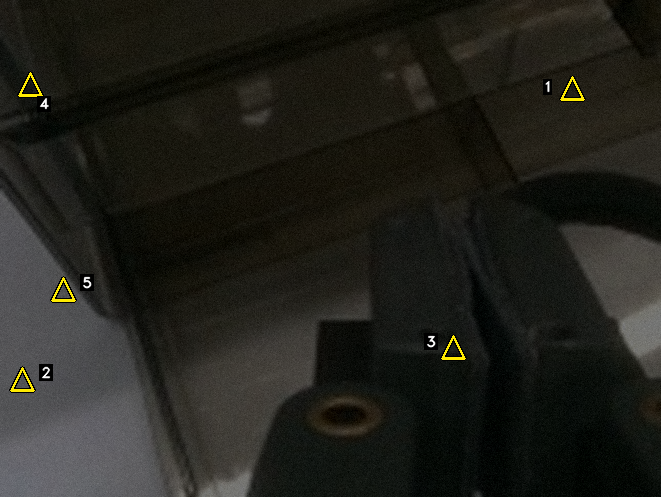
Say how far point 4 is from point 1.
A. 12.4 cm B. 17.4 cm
A
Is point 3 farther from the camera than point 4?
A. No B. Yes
A
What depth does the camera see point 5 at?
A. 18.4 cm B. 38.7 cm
A
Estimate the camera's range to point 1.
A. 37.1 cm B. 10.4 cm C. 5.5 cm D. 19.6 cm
D
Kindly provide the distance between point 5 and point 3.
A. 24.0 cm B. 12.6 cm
B
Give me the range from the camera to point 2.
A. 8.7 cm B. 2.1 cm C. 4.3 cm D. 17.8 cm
D
